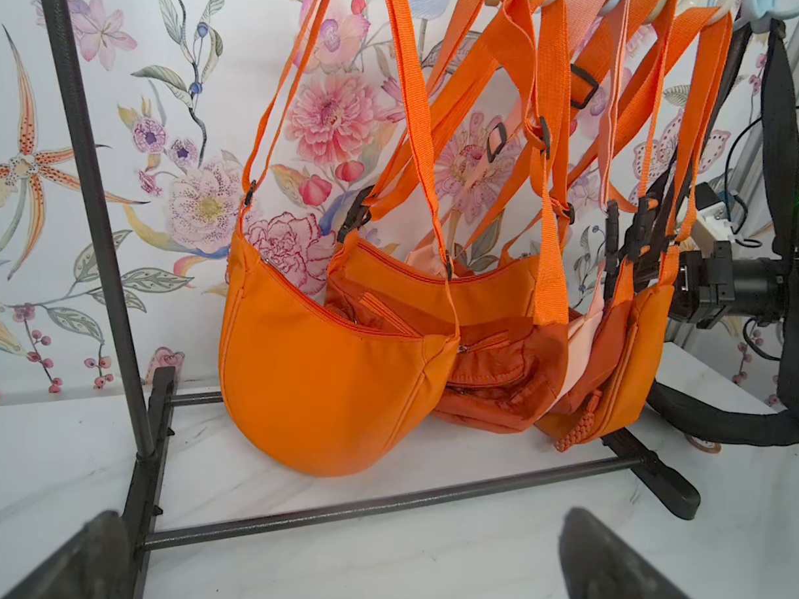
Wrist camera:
Along the direction of approach, how far does the orange bag at [362, 376] lie ahead of the tips?
26.7 cm

How far does the orange bag at [362, 376] sit to either side of the jaws?
right by 1.5 cm

